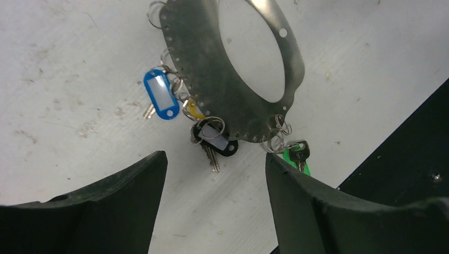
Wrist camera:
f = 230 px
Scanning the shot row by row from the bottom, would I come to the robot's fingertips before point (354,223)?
No.

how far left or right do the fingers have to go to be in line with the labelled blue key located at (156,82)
About 5.8 centimetres to the left.

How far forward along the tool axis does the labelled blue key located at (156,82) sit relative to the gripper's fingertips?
8.8 centimetres.

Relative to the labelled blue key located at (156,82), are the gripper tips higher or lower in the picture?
In the picture, the gripper tips appear lower than the labelled blue key located at (156,82).

